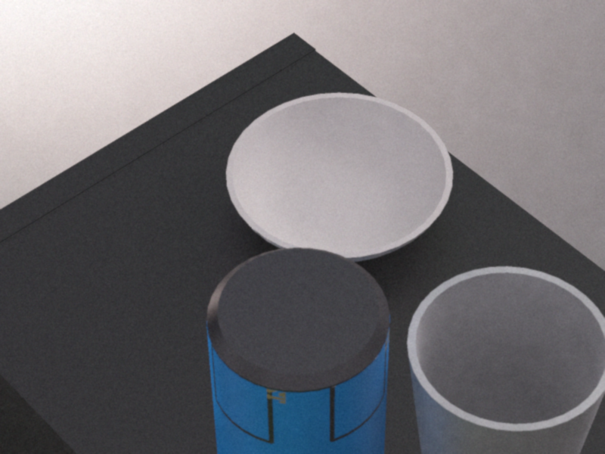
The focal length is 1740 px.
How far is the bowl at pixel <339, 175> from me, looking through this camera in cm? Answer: 83.0
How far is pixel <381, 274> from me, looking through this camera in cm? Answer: 79.4
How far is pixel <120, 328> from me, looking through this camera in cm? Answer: 77.5
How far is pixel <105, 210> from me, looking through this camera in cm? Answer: 82.2
